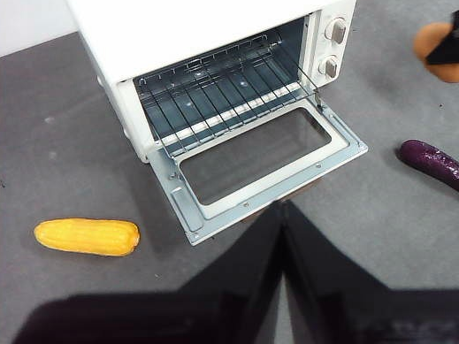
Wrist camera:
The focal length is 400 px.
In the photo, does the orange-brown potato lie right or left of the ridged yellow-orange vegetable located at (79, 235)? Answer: right
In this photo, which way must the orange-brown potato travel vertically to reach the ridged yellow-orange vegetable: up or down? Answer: down
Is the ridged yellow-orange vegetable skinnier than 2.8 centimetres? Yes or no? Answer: no
